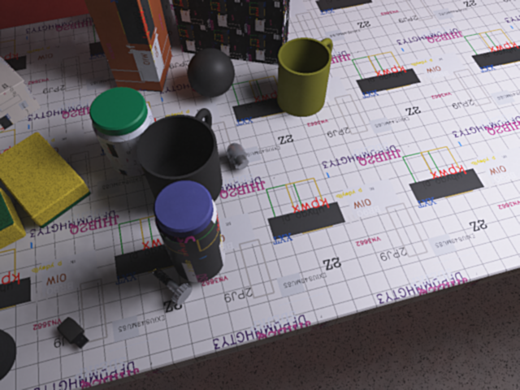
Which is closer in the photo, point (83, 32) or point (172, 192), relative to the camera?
point (172, 192)

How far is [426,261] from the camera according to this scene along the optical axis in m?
0.545

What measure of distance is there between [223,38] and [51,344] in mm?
463

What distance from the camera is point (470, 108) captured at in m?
0.661

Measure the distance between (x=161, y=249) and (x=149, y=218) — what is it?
46mm

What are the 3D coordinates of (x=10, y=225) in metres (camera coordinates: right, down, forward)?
(-0.286, 0.035, 0.537)

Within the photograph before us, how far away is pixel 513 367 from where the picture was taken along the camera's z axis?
125.1 cm

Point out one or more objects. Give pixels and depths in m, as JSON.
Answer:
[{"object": "mug", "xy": [304, 87], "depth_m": 0.606}, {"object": "plug", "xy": [237, 155], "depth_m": 0.601}]

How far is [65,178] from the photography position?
0.573 metres

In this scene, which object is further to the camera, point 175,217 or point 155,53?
point 155,53

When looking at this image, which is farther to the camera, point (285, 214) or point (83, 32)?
point (83, 32)

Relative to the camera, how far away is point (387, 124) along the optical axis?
0.648 metres

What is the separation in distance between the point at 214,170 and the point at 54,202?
0.197 meters

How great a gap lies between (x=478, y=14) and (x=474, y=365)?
3.038 feet

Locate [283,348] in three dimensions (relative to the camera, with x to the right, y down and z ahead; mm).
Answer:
(64, 423, 1283)

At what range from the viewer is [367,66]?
70.6cm

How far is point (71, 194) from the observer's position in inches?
22.38

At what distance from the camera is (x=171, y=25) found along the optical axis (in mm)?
757
